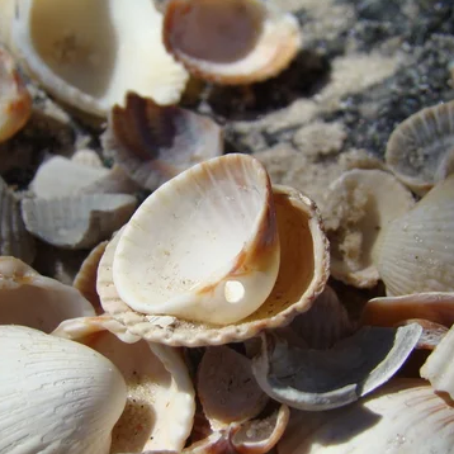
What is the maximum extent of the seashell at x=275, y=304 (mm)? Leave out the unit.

26

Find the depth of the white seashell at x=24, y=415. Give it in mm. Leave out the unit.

116

